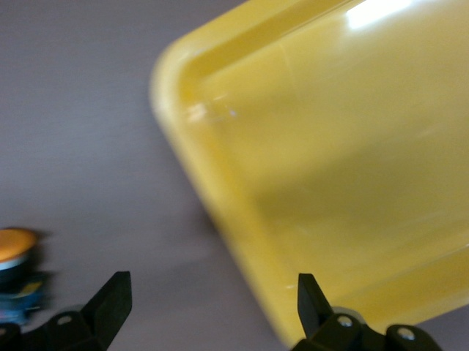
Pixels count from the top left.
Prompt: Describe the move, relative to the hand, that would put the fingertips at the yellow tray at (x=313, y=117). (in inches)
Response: Right: 2.7 inches, up: 3.8 inches and forward: 2.2 inches

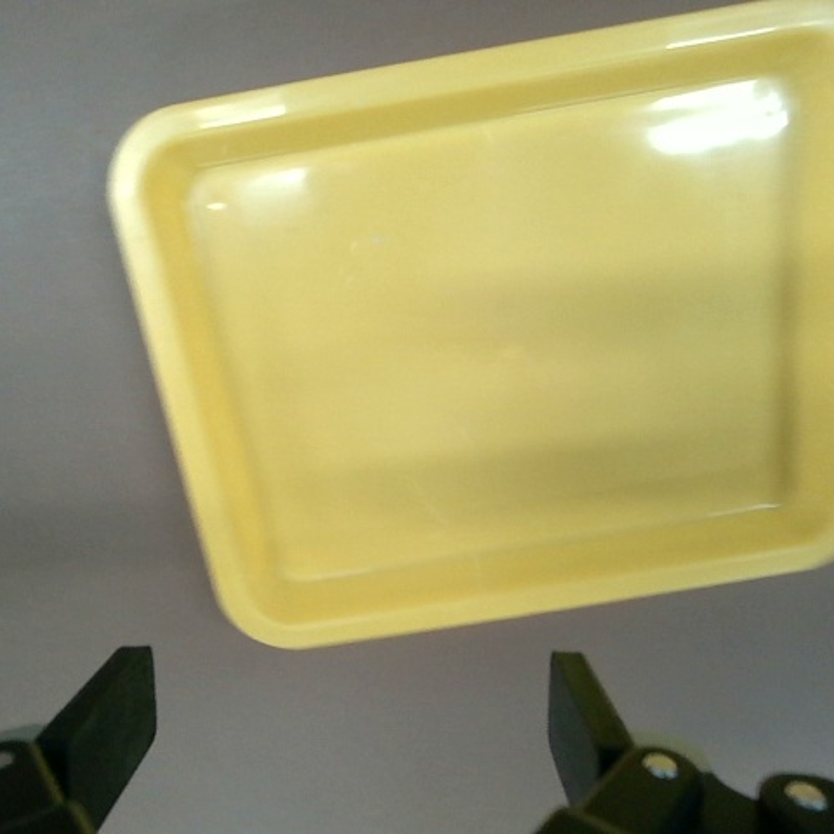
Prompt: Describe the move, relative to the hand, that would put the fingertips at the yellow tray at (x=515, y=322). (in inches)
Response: Right: 2.7 inches, up: 3.5 inches and forward: 7.2 inches

